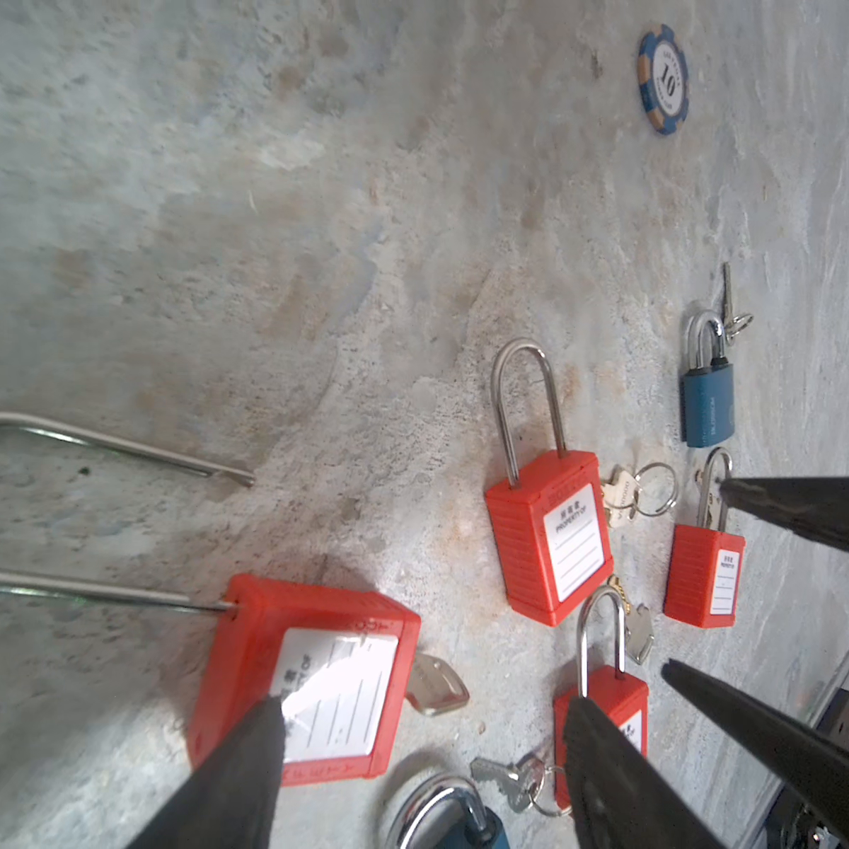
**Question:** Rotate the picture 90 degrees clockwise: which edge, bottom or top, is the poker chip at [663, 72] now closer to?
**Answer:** bottom

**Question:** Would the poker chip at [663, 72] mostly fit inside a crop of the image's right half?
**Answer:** yes

